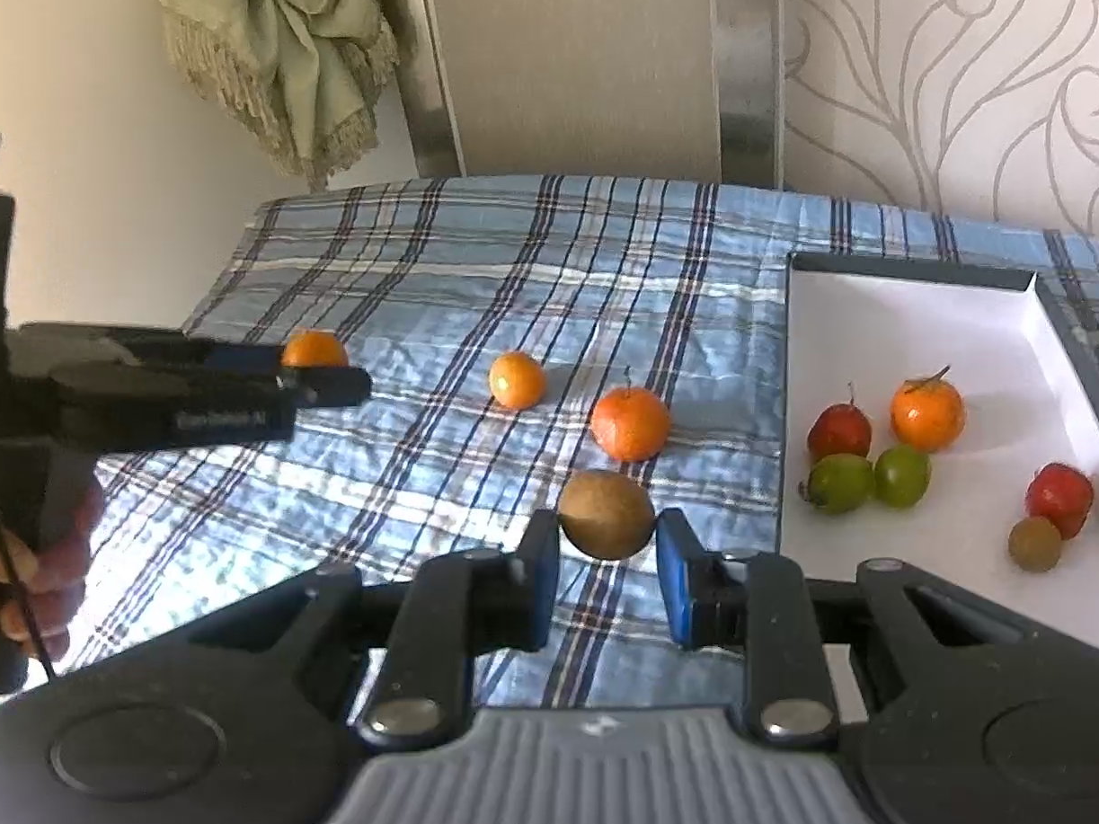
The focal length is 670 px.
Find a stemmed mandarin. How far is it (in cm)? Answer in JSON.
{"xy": [631, 423], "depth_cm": 32.3}
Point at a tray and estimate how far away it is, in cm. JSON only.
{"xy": [1078, 385], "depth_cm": 29.5}
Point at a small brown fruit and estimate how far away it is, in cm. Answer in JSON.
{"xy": [607, 513], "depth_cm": 13.6}
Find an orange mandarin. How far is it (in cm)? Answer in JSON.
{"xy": [927, 414], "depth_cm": 29.4}
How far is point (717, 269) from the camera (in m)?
0.469
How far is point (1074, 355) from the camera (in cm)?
30.8
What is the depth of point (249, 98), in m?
0.513
